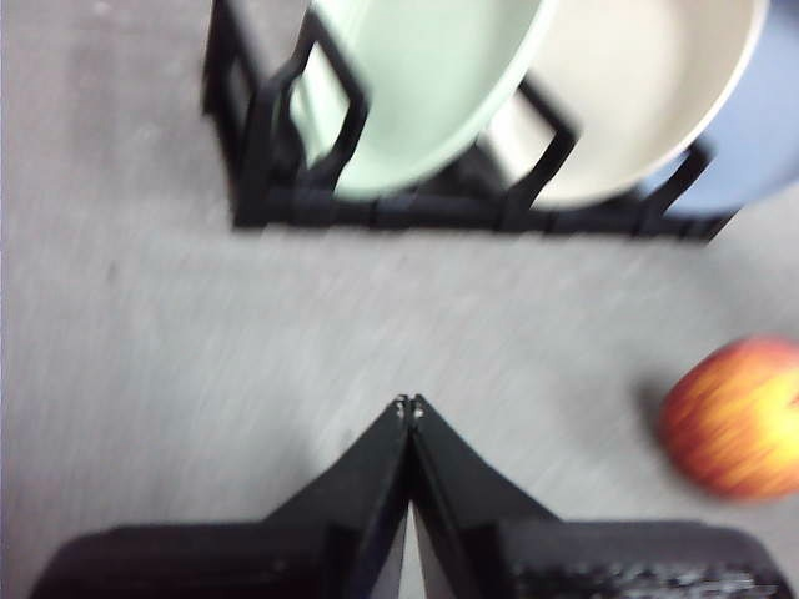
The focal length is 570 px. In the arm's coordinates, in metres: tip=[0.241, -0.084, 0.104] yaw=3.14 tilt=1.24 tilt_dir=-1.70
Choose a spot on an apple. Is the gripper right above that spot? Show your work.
Apple: pixel (730, 414)
Where the gripper would land: (315, 579)
Offset right in the picture ≈ 0.180 m
Offset up in the picture ≈ 0.084 m
Picture right, in the arm's axes = (cos(yaw), sin(yaw)) = (cos(3.14), sin(3.14)) = (-1.000, 0.002)
Picture up, in the arm's axes = (-sin(yaw), cos(yaw)) = (-0.002, -1.000)
Move = offset right × picture right + offset up × picture up = 0.180 × (-1.000, 0.002) + 0.084 × (-0.002, -1.000) = (-0.180, -0.084) m
Goal = tip + move = (0.241, -0.084) + (-0.180, -0.084) = (0.061, -0.168) m
Distance to move = √((-0.180)² + (-0.084)²) = 0.199 m
Lined up (within 0.02 m)? 0.199 ≥ 0.02, so no
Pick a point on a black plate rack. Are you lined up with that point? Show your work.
Black plate rack: pixel (276, 187)
Where the gripper would land: (315, 579)
Offset right in the picture ≈ -0.049 m
Offset up in the picture ≈ 0.180 m
Picture right, in the arm's axes = (cos(yaw), sin(yaw)) = (cos(3.14), sin(3.14)) = (-1.000, 0.002)
Picture up, in the arm's axes = (-sin(yaw), cos(yaw)) = (-0.002, -1.000)
Move = offset right × picture right + offset up × picture up = -0.049 × (-1.000, 0.002) + 0.180 × (-0.002, -1.000) = (0.049, -0.180) m
Goal = tip + move = (0.241, -0.084) + (0.049, -0.180) = (0.290, -0.264) m
Distance to move = √(0.049² + (-0.180)²) = 0.187 m
Lined up (within 0.02 m)? 0.187 ≥ 0.02, so no
